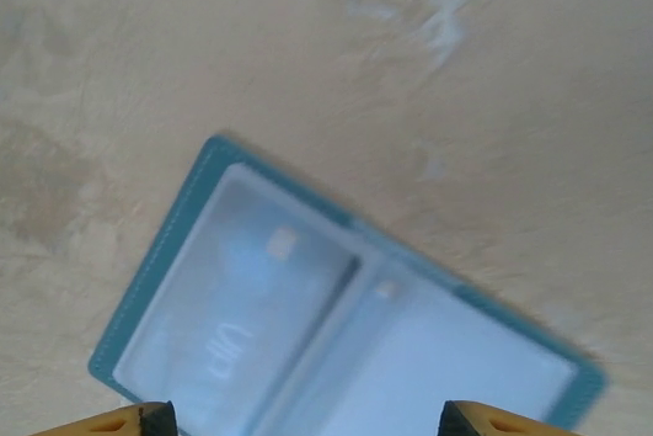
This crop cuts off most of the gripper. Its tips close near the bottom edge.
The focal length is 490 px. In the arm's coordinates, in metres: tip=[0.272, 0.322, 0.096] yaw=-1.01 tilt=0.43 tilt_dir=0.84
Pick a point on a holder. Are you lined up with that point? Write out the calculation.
Holder: at (344, 351)
Spot straight below the gripper: (336, 335)
Offset right in the image ≈ 0.002 m
Offset up in the image ≈ -0.006 m
Image right, in the arm's axes = (cos(yaw), sin(yaw)) = (cos(-1.01), sin(-1.01)) = (0.532, -0.847)
Image up, in the arm's axes = (-sin(yaw), cos(yaw)) = (0.847, 0.532)
Move = offset right × image right + offset up × image up = 0.002 × (0.532, -0.847) + (-0.006) × (0.847, 0.532) = (-0.004, -0.005) m
Goal = tip + move = (0.272, 0.322) + (-0.004, -0.005) = (0.268, 0.317) m
Distance to move = √((-0.004)² + (-0.005)²) = 0.006 m
Lined up (within 0.02 m)? 0.006 < 0.02, so yes
